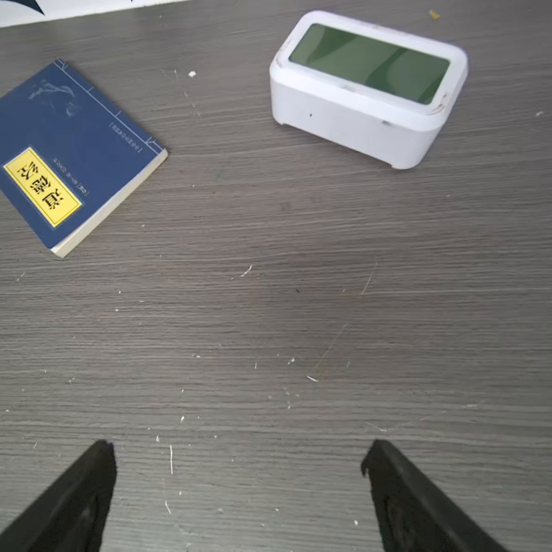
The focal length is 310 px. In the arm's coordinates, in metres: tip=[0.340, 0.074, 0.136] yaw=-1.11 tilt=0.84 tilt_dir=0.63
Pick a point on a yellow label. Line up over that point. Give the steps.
Yellow label: at (52, 198)
Going straight down, the gripper lands at: (275, 426)
Offset right in the image ≈ -0.187 m
Offset up in the image ≈ 0.176 m
Image right, in the arm's axes = (cos(yaw), sin(yaw)) = (cos(-1.11), sin(-1.11)) = (0.445, -0.896)
Image up, in the arm's axes = (-sin(yaw), cos(yaw)) = (0.896, 0.445)
Move = offset right * image right + offset up * image up = -0.187 * (0.445, -0.896) + 0.176 * (0.896, 0.445) = (0.074, 0.246) m
Target = tip + move = (0.340, 0.074) + (0.074, 0.246) = (0.414, 0.320) m
Distance to move = sqrt(0.074^2 + 0.246^2) = 0.257 m
Lined up to begin with (within 0.02 m)? 0.257 >= 0.02, so no
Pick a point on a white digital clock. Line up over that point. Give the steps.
White digital clock: at (365, 83)
Going straight down, the gripper lands at: (275, 426)
Offset right in the image ≈ 0.080 m
Offset up in the image ≈ 0.216 m
Image right, in the arm's axes = (cos(yaw), sin(yaw)) = (cos(-1.11), sin(-1.11)) = (0.445, -0.896)
Image up, in the arm's axes = (-sin(yaw), cos(yaw)) = (0.896, 0.445)
Move = offset right * image right + offset up * image up = 0.080 * (0.445, -0.896) + 0.216 * (0.896, 0.445) = (0.229, 0.024) m
Target = tip + move = (0.340, 0.074) + (0.229, 0.024) = (0.569, 0.098) m
Distance to move = sqrt(0.229^2 + 0.024^2) = 0.230 m
Lined up to begin with (within 0.02 m)? 0.230 >= 0.02, so no
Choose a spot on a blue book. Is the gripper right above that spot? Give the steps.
Blue book: at (67, 156)
Going straight down, the gripper lands at: (275, 426)
Offset right in the image ≈ -0.181 m
Offset up in the image ≈ 0.220 m
Image right, in the arm's axes = (cos(yaw), sin(yaw)) = (cos(-1.11), sin(-1.11)) = (0.445, -0.896)
Image up, in the arm's axes = (-sin(yaw), cos(yaw)) = (0.896, 0.445)
Move = offset right * image right + offset up * image up = -0.181 * (0.445, -0.896) + 0.220 * (0.896, 0.445) = (0.117, 0.260) m
Target = tip + move = (0.340, 0.074) + (0.117, 0.260) = (0.457, 0.334) m
Distance to move = sqrt(0.117^2 + 0.260^2) = 0.285 m
Lined up (within 0.02 m)? 0.285 >= 0.02, so no
